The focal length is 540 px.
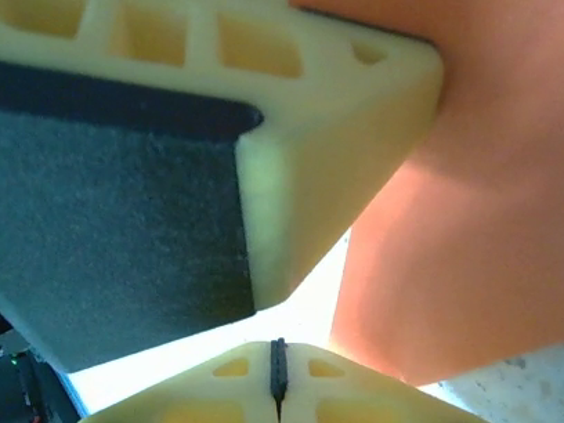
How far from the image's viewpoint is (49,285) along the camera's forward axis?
0.059m

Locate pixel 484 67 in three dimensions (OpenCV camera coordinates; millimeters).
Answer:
(28, -20, 74)

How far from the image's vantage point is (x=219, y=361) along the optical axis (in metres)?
0.082

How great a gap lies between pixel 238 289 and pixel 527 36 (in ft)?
0.161

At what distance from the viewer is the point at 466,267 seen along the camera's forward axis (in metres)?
0.085

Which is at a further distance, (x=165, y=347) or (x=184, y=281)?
(x=165, y=347)

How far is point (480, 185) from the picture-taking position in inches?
3.14

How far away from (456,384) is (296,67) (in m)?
0.061

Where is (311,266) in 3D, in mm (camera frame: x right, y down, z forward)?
(4, 7, 71)

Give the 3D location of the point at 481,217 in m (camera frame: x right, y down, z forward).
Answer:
(0.030, 0.001, 0.081)

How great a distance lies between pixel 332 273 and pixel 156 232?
6.3 centimetres

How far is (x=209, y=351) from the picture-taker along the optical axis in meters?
0.170

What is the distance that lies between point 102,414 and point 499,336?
0.057 m

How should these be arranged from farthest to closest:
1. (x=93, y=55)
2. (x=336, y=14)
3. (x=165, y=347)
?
1. (x=165, y=347)
2. (x=336, y=14)
3. (x=93, y=55)

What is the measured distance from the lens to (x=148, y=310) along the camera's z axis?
0.068 m

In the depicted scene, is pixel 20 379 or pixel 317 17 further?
pixel 20 379

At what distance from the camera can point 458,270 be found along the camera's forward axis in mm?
87

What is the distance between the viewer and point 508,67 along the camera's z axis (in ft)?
0.235

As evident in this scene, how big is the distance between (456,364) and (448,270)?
0.016m

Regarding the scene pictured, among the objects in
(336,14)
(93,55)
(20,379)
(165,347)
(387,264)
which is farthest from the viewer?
(20,379)

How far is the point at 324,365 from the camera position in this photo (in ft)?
0.269

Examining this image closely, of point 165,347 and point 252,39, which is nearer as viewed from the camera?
point 252,39
